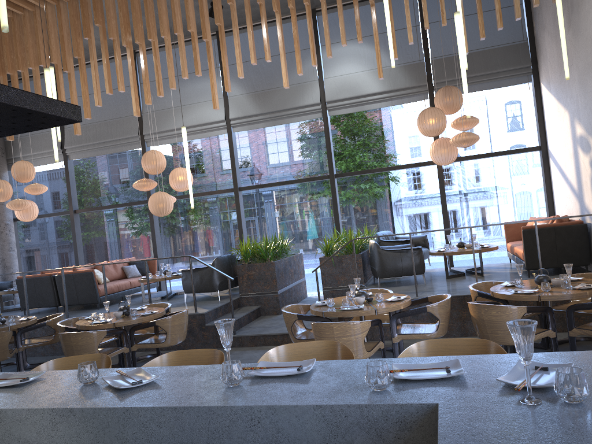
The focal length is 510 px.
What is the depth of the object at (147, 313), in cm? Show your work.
Edges: (136, 314), (159, 310)
Real size: about 29.1 cm
Size in pixels = sqrt((159 - 136)^2 + (314 - 310)^2) = 23 px
Distance from the camera = focal length * real size / size in pixels = 510 * 29.1 / 23 = 645.3 cm
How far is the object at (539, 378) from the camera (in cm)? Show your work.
Edges: (497, 379), (572, 364)
Real size: about 24.3 cm
Size in pixels = sqrt((572 - 497)^2 + (379 - 364)^2) = 76 px
Distance from the camera = focal length * real size / size in pixels = 510 * 24.3 / 76 = 163.1 cm
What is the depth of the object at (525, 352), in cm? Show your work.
Edges: (521, 318), (526, 405)
Real size: about 24.6 cm
Size in pixels = sqrt((526 - 521)^2 + (405 - 318)^2) = 87 px
Distance from the camera = focal length * real size / size in pixels = 510 * 24.6 / 87 = 144.2 cm
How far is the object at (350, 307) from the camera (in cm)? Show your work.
Edges: (339, 308), (364, 306)
Real size: about 25.0 cm
Size in pixels = sqrt((364 - 339)^2 + (308 - 306)^2) = 25 px
Distance from the camera = focal length * real size / size in pixels = 510 * 25.0 / 25 = 510.0 cm
